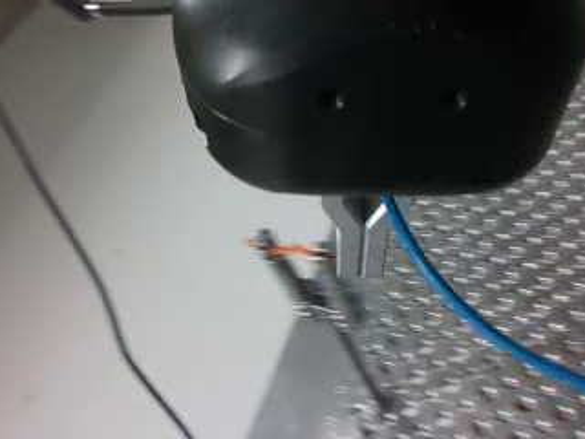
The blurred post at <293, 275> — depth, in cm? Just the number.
23
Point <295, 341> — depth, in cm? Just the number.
37
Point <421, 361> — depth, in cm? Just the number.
34
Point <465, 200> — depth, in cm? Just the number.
40
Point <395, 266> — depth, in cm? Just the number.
38
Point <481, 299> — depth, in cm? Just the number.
35
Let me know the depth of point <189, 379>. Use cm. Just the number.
39
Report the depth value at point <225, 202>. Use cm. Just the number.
49
